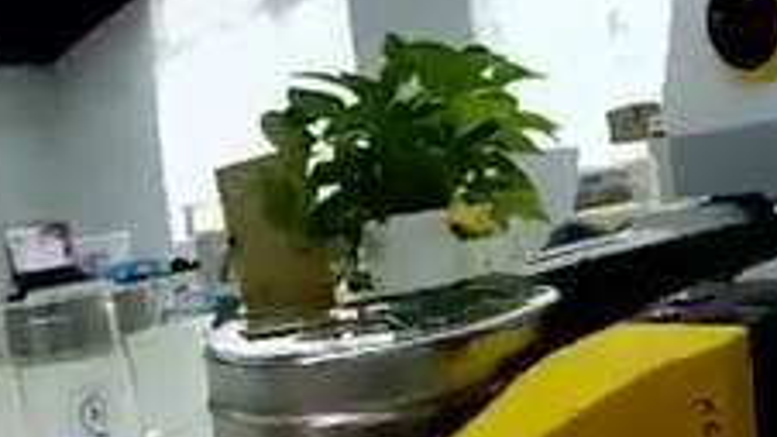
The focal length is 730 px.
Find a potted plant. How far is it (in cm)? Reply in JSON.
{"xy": [393, 170], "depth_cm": 90.9}
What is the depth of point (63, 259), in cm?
298.4
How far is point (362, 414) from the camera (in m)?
0.086
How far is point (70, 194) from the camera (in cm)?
495.0
